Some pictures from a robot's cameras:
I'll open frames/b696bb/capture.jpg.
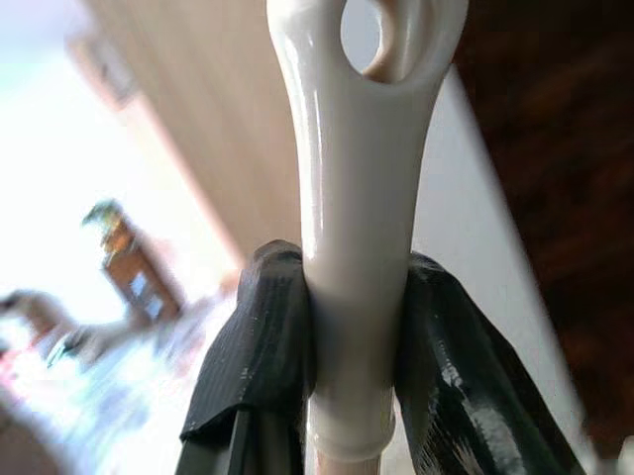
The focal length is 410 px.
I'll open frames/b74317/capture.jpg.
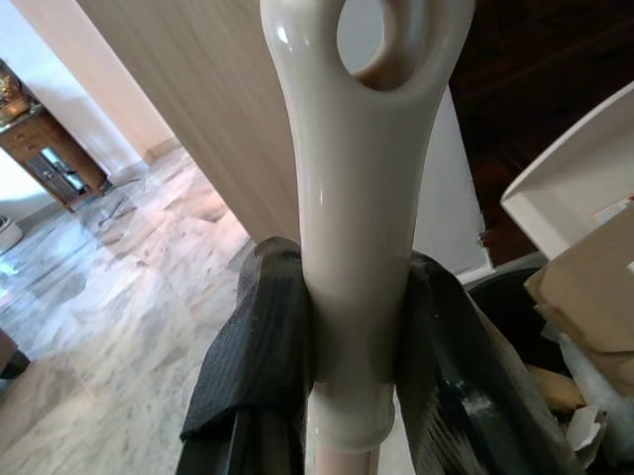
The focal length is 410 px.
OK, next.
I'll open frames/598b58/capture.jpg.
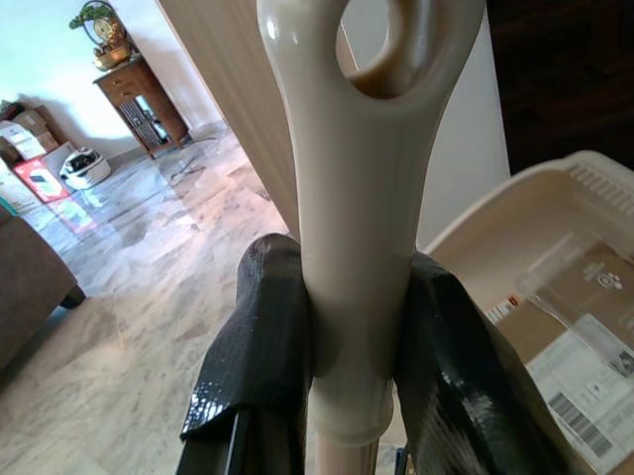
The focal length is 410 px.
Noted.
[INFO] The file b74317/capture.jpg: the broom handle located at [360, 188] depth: 0.063 m.
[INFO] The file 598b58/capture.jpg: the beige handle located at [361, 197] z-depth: 0.062 m.
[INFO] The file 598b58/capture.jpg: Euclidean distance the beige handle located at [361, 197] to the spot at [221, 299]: 1.292 m.
